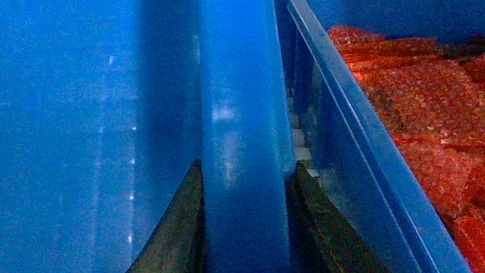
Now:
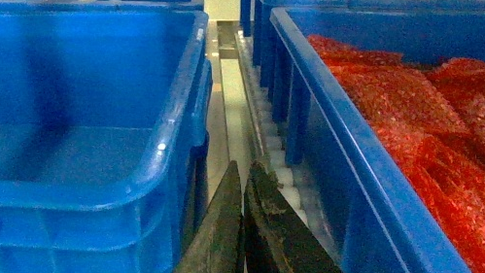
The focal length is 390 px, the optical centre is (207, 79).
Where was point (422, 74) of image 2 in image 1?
[460, 66]
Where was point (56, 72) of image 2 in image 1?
hidden
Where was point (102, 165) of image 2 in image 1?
hidden
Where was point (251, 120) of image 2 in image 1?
hidden
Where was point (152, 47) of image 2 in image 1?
hidden
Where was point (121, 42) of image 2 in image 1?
hidden
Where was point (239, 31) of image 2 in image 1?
out of view
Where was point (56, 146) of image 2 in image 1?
hidden
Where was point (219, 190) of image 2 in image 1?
on the gripper
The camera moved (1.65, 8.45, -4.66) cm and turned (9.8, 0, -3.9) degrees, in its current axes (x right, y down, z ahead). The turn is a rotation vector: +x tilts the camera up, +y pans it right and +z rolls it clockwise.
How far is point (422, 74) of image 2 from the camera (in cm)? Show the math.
Same point in image 1: (460, 66)
Lens distortion: small
Corrected for the turn = (460, 66) rotated by (-9.8, 0, 3.9) degrees = (461, 151)
Shift in y = 151 - 74 = 77 px
Pixels from centre = 151 - 79 = 72 px
Depth = (focal length · move down - pixels from centre · move ahead) / shift = (390 · 8.45 - 72 · (-4.66)) / 77 = (3295.5 - (-335.52)) / 77 = 3631.02 / 77 = 47.2 cm
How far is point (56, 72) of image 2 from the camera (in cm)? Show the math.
Same point in image 1: hidden, so can't triangulate
Depth by eye ≈ 49.9 cm
